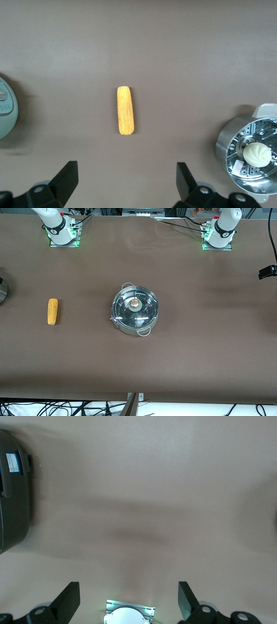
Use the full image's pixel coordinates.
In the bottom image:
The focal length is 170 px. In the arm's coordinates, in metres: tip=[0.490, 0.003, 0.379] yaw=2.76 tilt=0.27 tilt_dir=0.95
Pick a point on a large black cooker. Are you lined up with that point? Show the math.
Large black cooker: pixel (13, 494)
Where the gripper would land: (144, 499)
Gap right in the picture ≈ -0.321 m
Gap up in the picture ≈ 0.043 m
Picture right, in the arm's axes = (cos(yaw), sin(yaw)) = (cos(2.76), sin(2.76)) = (-0.928, 0.372)
Picture up, in the arm's axes = (-sin(yaw), cos(yaw)) = (-0.372, -0.928)
Move = gap right * picture right + gap up * picture up = -0.321 * (-0.928, 0.372) + 0.043 * (-0.372, -0.928) = (0.282, -0.159) m
New position = tip + move = (0.490, 0.003) + (0.282, -0.159) = (0.772, -0.156) m
Distance to move = sqrt(0.282^2 + (-0.159)^2) = 0.324 m
Lined up (within 0.02 m)? 0.324 >= 0.02, so no
